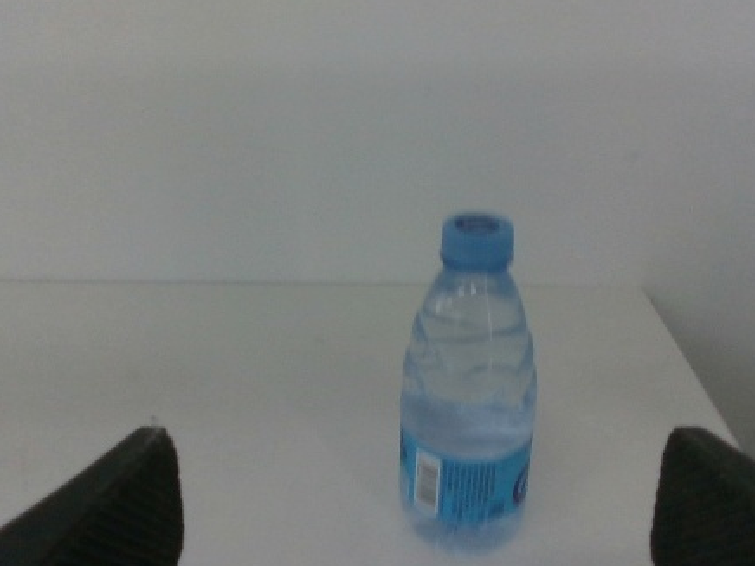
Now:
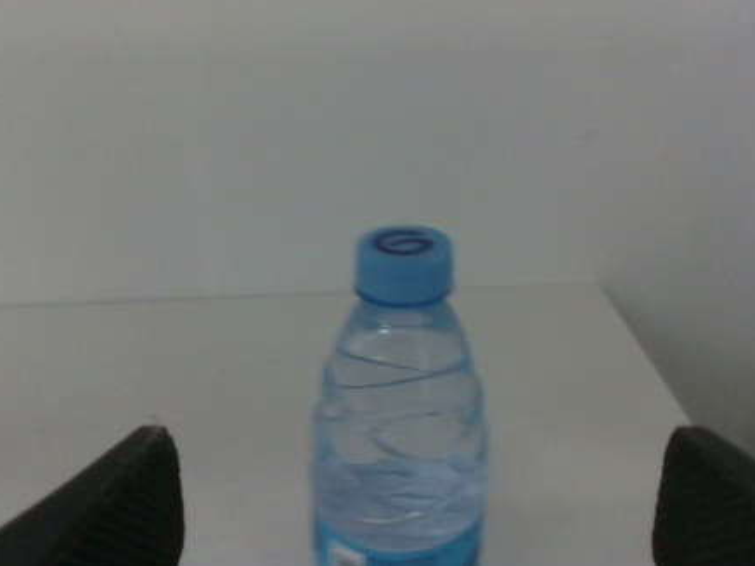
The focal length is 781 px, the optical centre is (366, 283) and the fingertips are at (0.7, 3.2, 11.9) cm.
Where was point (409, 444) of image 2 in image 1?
[476, 385]
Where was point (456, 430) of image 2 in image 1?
[512, 376]
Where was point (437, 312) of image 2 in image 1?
[501, 280]
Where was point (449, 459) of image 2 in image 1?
[507, 398]
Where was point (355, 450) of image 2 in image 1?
[437, 385]
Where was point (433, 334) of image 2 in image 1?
[498, 300]
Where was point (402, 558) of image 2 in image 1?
[469, 463]
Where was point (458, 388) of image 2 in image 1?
[515, 344]
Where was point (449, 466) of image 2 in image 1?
[506, 403]
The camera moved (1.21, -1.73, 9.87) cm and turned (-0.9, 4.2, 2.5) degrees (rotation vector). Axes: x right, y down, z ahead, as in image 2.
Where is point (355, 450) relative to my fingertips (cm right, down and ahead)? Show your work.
Same point in image 1: (437, 385)
Lens distortion: small
Without the rotation = (437, 385) rotated by (0.9, -4.2, -2.5) degrees = (384, 370)
Shift in y = 370 - 450 = -80 px
Pixels from centre = 370 - 283 = 87 px
Depth = (focal length * move down - pixels from centre * move ahead) / shift = (781 * (-1.73) - 87 * 9.87) / (-80) = (-1351.13 - 858.69) / (-80) = -2209.82 / (-80) = 27.6 cm
Right of the camera = (x - centre x) * depth / focal length = (355 - 366) * 27.6 / 781 = -0.4 cm
Down from the camera = (y - centre y) * depth / focal length = (450 - 283) * 27.6 / 781 = 5.9 cm
From the fingertips = (right, down, depth) - fingertips = (-0.4, 5.9, 27.6) - (0.7, 3.2, 11.9) = (-1.1, 2.7, 15.7) cm
Is that point where the fingertips would close? no
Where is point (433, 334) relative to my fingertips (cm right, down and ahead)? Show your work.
Same point in image 1: (498, 300)
Lens distortion: small
Without the rotation = (498, 300) rotated by (0.9, -4.2, -2.5) degrees = (440, 283)
Shift in y = 283 - 334 = -51 px
Pixels from centre = 283 - 283 = 0 px
Depth = (focal length * move down - pixels from centre * move ahead) / shift = (781 * (-1.73) - 0 * 9.87) / (-51) = (-1351.13 - 0) / (-51) = -1351.13 / (-51) = 26.5 cm
Right of the camera = (x - centre x) * depth / focal length = (433 - 366) * 26.5 / 781 = 2.3 cm
Down from the camera = (y - centre y) * depth / focal length = (334 - 283) * 26.5 / 781 = 1.7 cm
From the fingertips = (right, down, depth) - fingertips = (2.3, 1.7, 26.5) - (0.7, 3.2, 11.9) = (1.6, -1.5, 14.6) cm
Is that point where the fingertips would close? no
